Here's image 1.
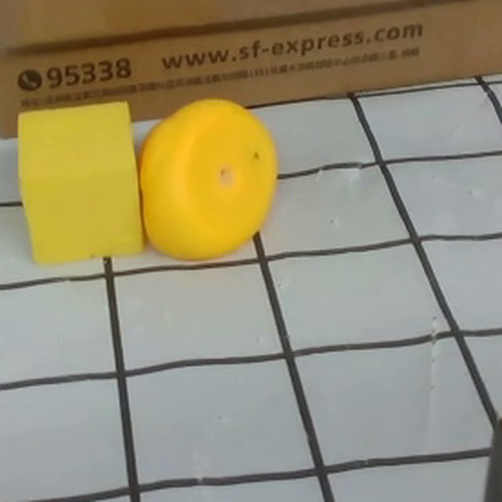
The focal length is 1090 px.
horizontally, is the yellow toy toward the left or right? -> Left.
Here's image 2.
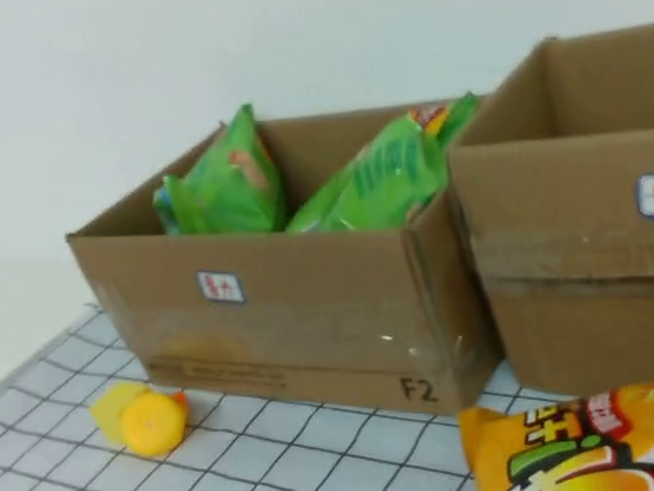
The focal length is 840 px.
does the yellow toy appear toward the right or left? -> Left.
